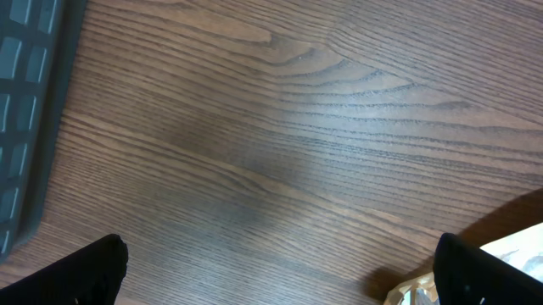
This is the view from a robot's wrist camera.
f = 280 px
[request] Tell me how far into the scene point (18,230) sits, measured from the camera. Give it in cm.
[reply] 24.1
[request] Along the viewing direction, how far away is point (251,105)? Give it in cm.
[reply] 24.9
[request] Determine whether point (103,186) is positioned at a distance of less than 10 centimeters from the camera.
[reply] No.
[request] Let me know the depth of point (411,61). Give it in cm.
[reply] 24.3
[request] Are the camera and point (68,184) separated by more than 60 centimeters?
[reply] No.
